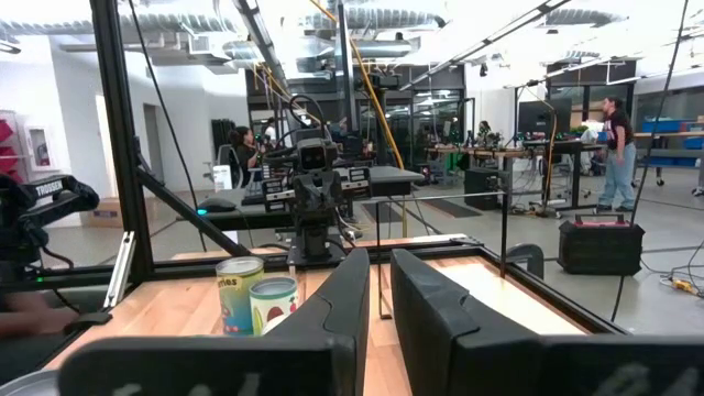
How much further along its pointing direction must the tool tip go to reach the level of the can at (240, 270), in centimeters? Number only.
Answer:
33.6
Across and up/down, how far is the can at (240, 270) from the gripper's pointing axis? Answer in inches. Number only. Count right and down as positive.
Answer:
-6.4, 8.3
